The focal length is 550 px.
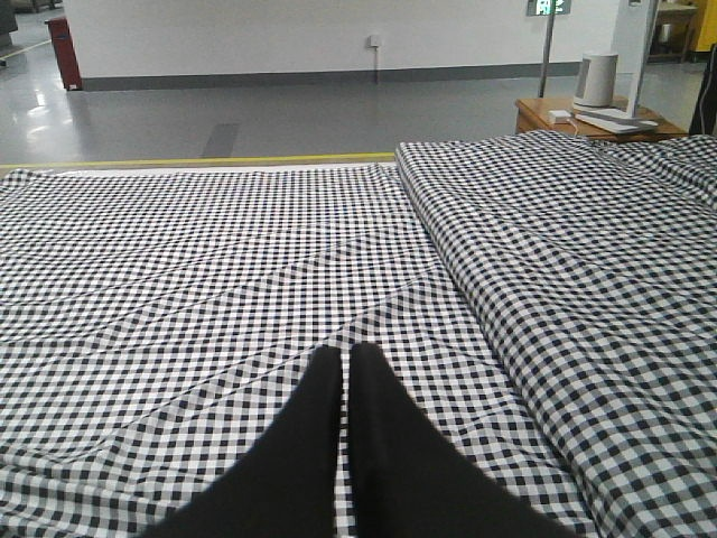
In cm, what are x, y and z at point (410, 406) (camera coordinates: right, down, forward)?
(1.0, 2.6, 8.9)

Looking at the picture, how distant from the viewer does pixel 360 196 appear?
1.349m

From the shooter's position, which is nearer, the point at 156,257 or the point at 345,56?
the point at 156,257

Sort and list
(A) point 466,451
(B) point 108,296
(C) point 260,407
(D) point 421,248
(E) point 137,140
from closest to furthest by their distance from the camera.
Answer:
(A) point 466,451 < (C) point 260,407 < (B) point 108,296 < (D) point 421,248 < (E) point 137,140

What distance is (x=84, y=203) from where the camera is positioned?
4.417 feet

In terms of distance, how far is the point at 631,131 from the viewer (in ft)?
5.586

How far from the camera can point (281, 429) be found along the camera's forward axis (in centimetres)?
8.4

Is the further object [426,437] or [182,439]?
[182,439]

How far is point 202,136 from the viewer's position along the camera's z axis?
11.943 feet

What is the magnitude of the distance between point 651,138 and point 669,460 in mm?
1432

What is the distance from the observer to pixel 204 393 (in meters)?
0.747

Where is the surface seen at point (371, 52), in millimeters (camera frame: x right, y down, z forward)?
(214, -1674, 4765)

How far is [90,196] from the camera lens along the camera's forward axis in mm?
1382

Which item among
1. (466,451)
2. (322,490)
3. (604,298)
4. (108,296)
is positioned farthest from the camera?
(108,296)

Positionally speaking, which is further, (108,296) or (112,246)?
(112,246)

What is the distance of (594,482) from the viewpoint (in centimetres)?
55.2

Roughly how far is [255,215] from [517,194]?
22.49 inches

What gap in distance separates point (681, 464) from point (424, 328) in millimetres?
400

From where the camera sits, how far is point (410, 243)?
1121 mm

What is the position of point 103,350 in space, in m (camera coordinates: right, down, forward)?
(-0.366, 0.156, 0.839)

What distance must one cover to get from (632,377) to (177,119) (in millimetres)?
3843

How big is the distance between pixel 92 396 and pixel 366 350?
750mm

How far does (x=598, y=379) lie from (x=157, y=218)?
98.1cm
